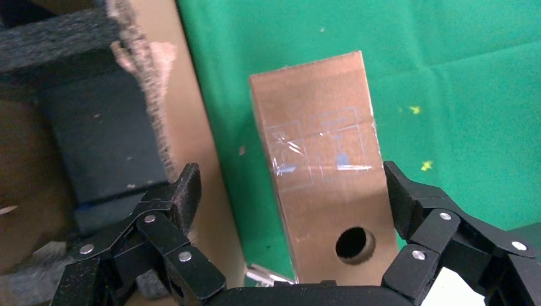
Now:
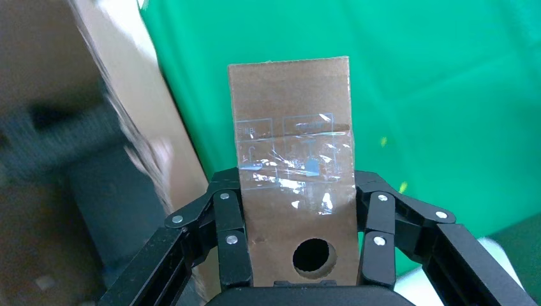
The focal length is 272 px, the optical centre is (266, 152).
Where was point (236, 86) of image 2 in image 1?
moved
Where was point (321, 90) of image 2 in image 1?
moved
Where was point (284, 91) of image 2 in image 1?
moved
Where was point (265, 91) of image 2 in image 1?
moved
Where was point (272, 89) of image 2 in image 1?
moved
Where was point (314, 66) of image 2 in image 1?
moved
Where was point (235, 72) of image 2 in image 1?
moved
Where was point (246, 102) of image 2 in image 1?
moved
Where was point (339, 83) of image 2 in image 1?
moved
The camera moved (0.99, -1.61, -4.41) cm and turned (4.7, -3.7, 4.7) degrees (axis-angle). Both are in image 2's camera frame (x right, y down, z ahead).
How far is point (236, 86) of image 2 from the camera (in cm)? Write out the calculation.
Match in image 1: it moved, so can't triangulate
Estimated depth: about 11.9 cm
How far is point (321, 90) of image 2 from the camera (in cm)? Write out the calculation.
Match in image 1: it moved, so can't triangulate
Estimated depth: about 11.9 cm
